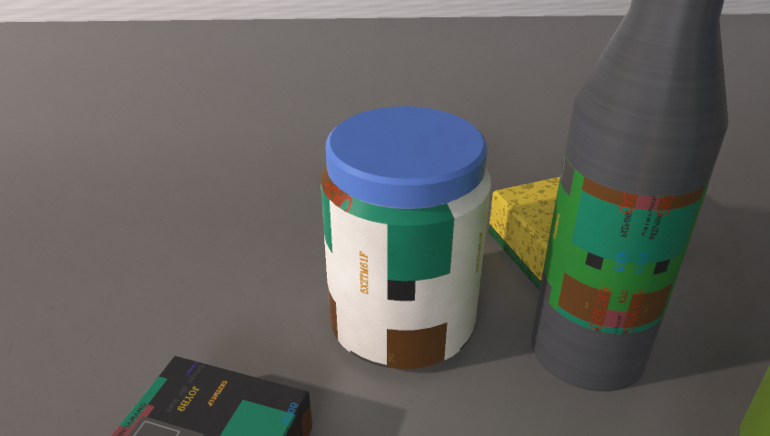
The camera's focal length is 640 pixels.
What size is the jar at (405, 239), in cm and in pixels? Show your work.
Real span ≈ 13.0 cm
Edges: (405, 106), (405, 368)
Span in the image = 368 - 106 = 262 px
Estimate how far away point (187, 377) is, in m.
0.29
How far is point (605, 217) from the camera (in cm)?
26.4
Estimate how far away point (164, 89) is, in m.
0.62
